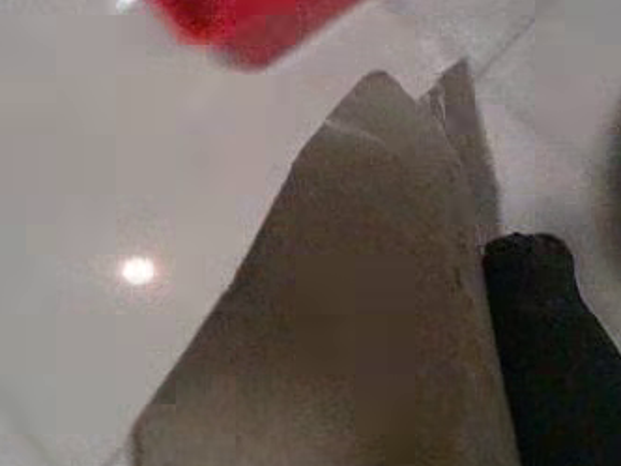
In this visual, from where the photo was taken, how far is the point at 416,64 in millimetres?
687

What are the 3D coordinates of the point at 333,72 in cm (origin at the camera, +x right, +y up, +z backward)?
(2.3, 15.0, -71.7)

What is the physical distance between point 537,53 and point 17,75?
0.554 metres

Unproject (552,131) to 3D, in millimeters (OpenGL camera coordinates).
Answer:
(206, 86, -630)

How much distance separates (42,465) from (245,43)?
43.5 centimetres

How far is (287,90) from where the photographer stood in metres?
0.732

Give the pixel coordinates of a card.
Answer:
(332, 375)

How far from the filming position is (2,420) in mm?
785

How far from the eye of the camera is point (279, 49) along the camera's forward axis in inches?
28.79

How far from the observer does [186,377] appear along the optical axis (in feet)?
0.218

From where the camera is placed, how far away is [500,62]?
0.659 metres

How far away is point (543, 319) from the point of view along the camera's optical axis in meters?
0.069

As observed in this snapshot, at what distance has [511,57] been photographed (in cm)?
65.6
